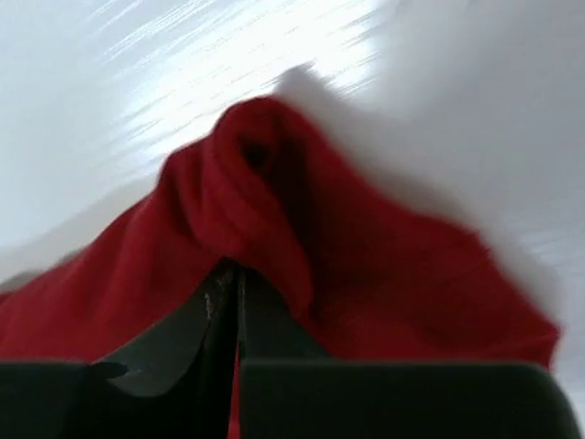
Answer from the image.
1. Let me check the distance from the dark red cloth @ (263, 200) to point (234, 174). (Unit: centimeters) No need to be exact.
1 centimeter
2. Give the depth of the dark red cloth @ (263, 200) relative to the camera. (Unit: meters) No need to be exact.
0.13 meters
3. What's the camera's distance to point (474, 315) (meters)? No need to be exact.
0.14 meters
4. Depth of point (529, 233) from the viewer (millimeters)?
130 millimeters
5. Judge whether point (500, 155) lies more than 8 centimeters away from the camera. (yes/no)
yes
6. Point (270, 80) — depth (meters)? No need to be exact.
0.13 meters
